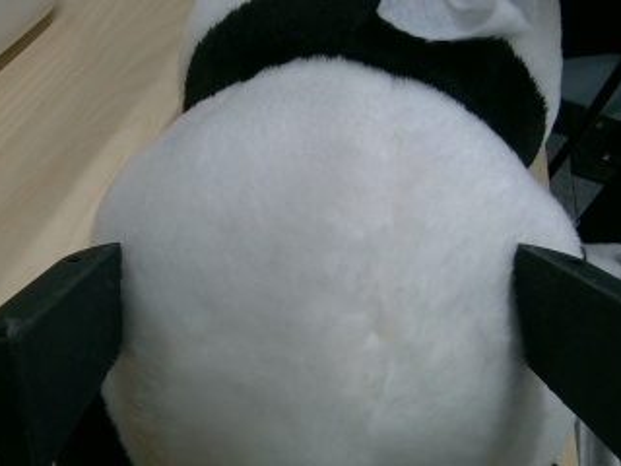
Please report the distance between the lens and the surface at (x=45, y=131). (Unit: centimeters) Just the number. 20.9
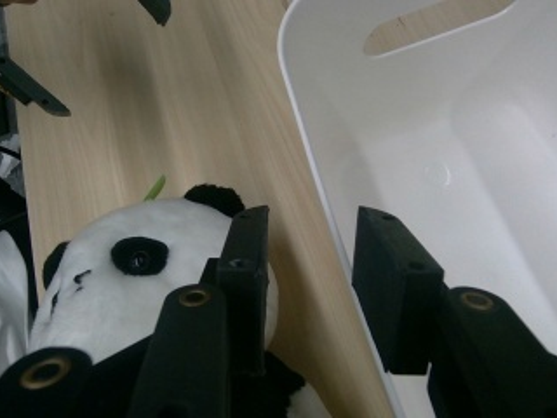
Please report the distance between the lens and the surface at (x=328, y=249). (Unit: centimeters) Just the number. 26.7
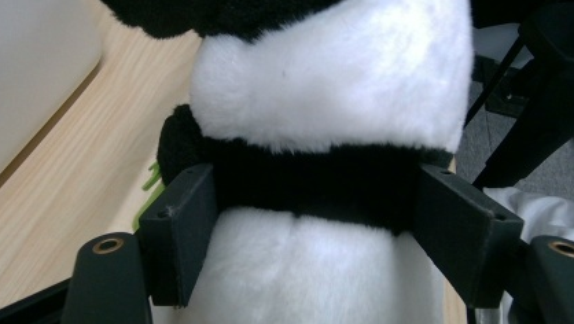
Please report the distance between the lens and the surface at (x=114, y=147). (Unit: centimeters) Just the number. 22.8
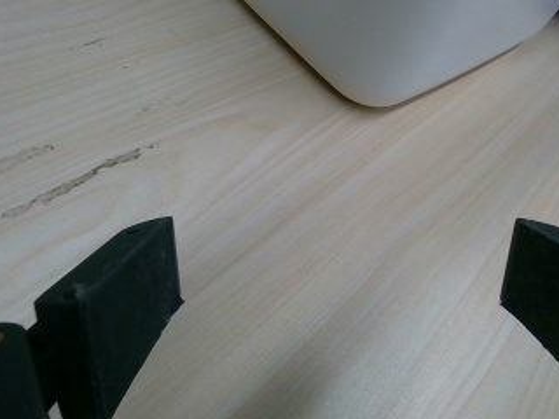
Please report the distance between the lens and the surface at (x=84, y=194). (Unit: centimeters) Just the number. 17.0
